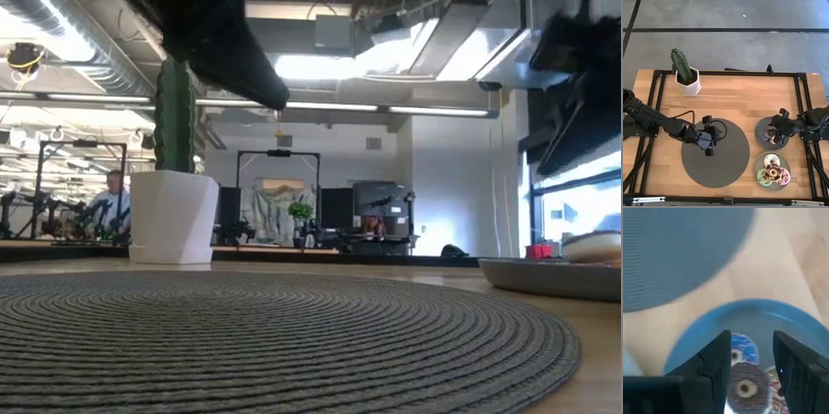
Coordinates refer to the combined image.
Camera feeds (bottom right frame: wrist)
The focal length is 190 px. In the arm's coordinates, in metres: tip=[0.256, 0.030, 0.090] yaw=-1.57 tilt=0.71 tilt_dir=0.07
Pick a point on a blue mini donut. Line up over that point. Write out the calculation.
Blue mini donut: at (742, 348)
Spot straight below the gripper: (751, 357)
Offset right in the image ≈ -0.009 m
Offset up in the image ≈ 0.010 m
Image right, in the arm's axes = (cos(yaw), sin(yaw)) = (cos(-1.57), sin(-1.57)) = (0.001, -1.000)
Image up, in the arm's axes = (-sin(yaw), cos(yaw)) = (1.000, 0.001)
Move = offset right × image right + offset up × image up = -0.009 × (0.001, -1.000) + 0.010 × (1.000, 0.001) = (0.010, 0.009) m
Target = tip + move = (0.256, 0.030) + (0.010, 0.009) = (0.266, 0.039) m
Length of the move = √(0.010² + 0.009²) = 0.013 m
Lined up to begin with (within 0.02 m)? 0.013 < 0.02, so yes
